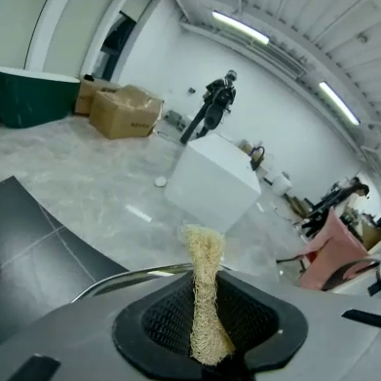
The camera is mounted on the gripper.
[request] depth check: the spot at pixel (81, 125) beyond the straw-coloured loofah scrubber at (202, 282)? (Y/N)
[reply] Y.
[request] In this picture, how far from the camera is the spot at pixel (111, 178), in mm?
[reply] I'd say 1329 mm.
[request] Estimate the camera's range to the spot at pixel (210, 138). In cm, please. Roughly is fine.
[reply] 190 cm, roughly.
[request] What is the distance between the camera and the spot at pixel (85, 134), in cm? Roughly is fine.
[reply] It's 164 cm away.
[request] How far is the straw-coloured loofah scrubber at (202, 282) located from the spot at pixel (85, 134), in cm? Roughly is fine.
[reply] Somewhere around 218 cm.
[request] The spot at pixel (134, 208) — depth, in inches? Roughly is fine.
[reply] Roughly 47 in from the viewpoint.
